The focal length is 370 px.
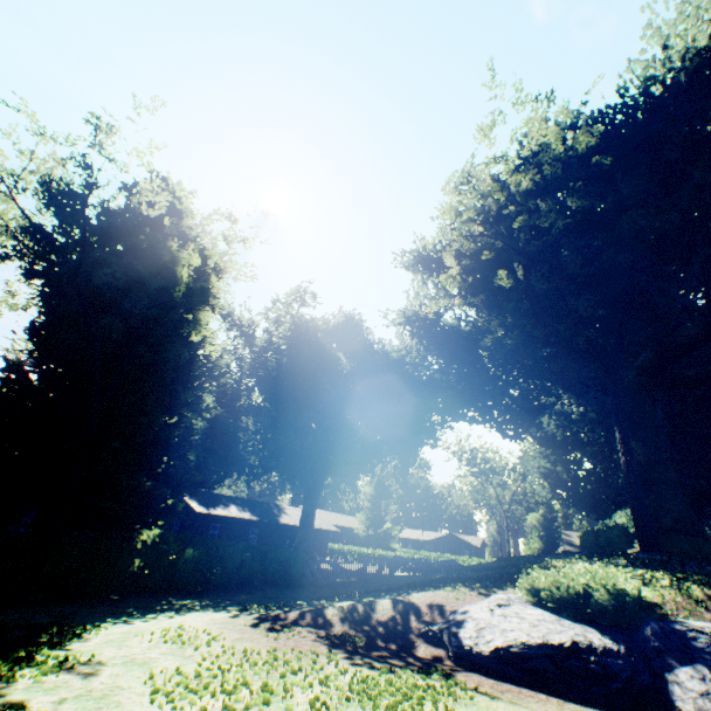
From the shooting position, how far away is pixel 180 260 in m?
17.0

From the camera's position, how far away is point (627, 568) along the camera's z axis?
1142cm

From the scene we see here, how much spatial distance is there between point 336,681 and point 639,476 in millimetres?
23669

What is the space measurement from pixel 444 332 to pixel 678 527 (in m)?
19.4

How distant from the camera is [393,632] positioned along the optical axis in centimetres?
951

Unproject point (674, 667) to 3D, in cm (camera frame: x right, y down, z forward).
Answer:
(627, 614, 718)

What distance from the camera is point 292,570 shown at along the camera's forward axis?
75.1ft

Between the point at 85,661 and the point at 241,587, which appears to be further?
the point at 241,587

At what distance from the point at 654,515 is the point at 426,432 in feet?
57.7

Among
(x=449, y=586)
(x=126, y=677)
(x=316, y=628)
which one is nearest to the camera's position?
(x=126, y=677)

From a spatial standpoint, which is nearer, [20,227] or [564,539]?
[20,227]

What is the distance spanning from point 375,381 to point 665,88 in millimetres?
28828

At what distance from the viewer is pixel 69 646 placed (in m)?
6.89

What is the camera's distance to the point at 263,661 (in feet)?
22.0

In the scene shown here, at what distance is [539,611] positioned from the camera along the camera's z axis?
8.89 m

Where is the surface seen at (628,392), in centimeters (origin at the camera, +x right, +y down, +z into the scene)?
(1778, 243, 2417)

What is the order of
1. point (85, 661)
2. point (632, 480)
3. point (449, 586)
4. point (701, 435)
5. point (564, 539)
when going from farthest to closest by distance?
1. point (564, 539)
2. point (701, 435)
3. point (632, 480)
4. point (449, 586)
5. point (85, 661)

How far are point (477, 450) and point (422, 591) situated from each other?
162ft

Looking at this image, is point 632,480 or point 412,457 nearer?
point 632,480

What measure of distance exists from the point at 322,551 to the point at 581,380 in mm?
39090

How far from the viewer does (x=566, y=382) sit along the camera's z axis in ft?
76.9

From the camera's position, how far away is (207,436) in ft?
123

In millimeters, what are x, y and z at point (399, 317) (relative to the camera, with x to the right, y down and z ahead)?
(4038, -3454, 34509)
